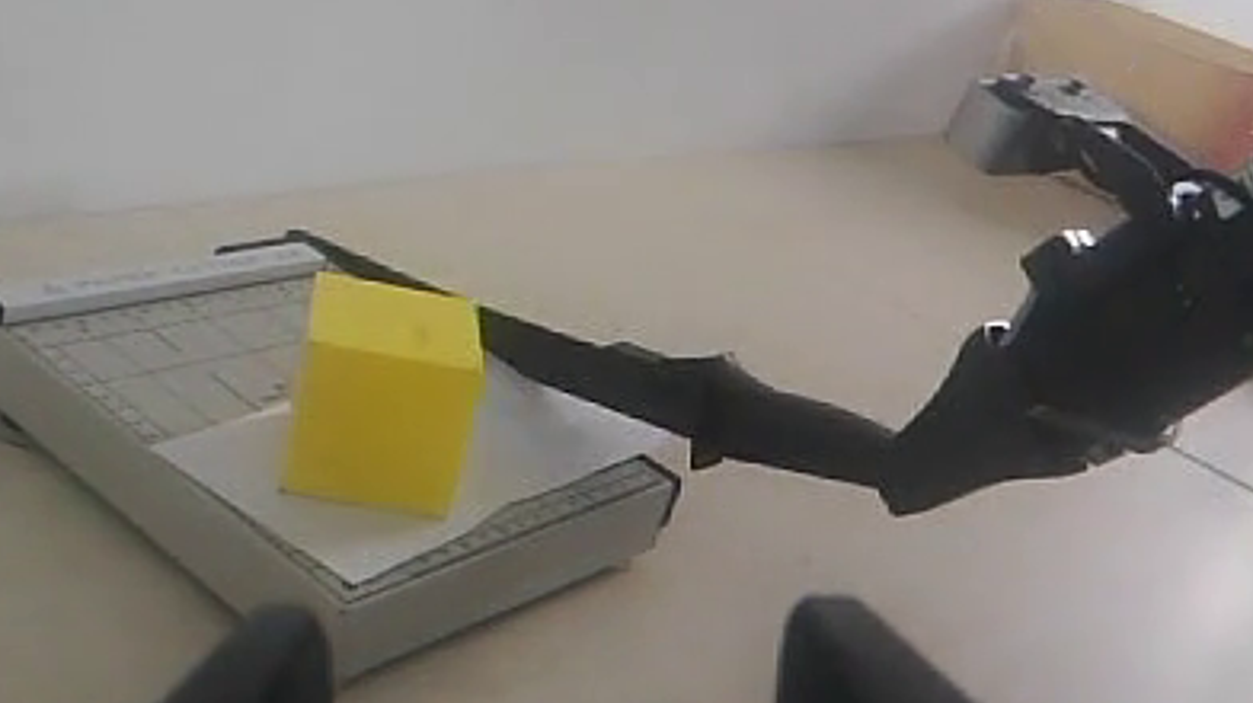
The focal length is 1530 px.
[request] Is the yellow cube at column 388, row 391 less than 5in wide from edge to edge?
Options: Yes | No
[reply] Yes
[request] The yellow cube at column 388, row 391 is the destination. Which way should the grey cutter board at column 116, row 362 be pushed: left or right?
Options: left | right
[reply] right
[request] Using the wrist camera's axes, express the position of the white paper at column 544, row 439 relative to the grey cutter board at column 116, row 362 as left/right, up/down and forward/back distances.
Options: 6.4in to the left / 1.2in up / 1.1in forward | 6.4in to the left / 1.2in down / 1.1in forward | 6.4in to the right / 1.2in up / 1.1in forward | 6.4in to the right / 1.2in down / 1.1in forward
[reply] 6.4in to the right / 1.2in down / 1.1in forward
